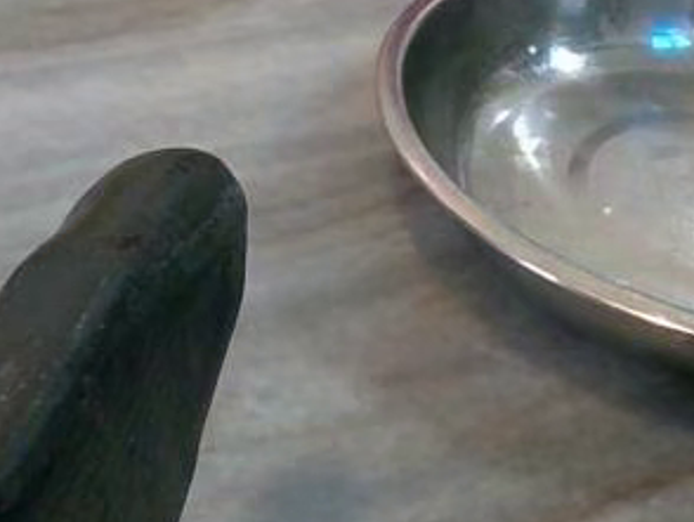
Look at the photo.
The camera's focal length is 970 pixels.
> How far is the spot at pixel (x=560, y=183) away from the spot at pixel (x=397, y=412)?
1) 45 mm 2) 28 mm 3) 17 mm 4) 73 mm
4)
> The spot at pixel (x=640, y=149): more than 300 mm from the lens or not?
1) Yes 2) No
2)
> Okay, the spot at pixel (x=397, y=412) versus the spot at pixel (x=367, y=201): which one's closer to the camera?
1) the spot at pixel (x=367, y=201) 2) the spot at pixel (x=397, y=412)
2)
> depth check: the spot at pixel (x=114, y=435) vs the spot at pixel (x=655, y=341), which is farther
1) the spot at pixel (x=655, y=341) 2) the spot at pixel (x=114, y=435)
1)
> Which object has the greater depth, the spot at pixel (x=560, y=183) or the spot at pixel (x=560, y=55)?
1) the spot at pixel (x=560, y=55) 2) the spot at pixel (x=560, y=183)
1)
